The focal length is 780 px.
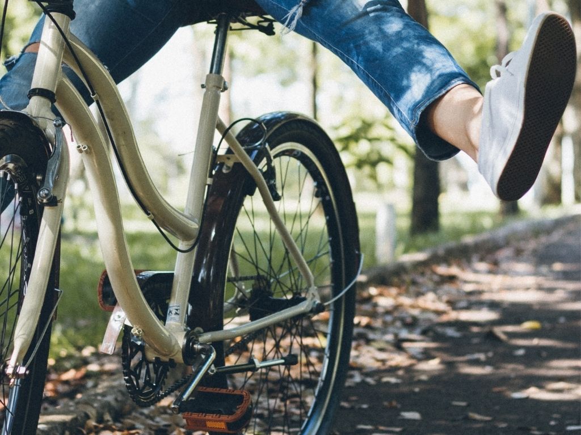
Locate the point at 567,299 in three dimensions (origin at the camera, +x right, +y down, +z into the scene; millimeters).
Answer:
(2071, 616, 5867)

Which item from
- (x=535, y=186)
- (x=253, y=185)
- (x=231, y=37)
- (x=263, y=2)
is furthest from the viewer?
(x=535, y=186)

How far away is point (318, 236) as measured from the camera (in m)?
3.19

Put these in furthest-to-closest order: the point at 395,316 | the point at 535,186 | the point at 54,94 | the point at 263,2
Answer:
the point at 535,186, the point at 395,316, the point at 263,2, the point at 54,94

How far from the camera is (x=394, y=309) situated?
5305 millimetres

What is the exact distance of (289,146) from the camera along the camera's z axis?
254 centimetres

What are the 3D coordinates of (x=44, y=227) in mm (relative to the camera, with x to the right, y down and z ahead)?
(-474, 19, 1509)

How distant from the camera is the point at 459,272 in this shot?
23.8ft

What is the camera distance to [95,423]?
2.69m

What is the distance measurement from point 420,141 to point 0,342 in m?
1.01

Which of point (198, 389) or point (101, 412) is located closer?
point (198, 389)

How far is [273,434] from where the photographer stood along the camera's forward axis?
9.39 feet

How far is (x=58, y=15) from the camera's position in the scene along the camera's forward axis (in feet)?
4.97

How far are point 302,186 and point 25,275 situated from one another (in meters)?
1.44

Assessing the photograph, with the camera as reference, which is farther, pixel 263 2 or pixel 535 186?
pixel 535 186

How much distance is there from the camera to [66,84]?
1.53 metres

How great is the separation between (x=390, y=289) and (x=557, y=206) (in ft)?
43.0

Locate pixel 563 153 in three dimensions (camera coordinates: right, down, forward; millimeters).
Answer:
(7535, -1768, 21609)

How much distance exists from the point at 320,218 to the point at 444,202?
1831 centimetres

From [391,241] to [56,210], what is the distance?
5.43 meters

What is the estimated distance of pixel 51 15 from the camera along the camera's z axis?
1492 millimetres

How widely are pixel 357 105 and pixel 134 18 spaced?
38.7 ft

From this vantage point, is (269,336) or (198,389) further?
(269,336)
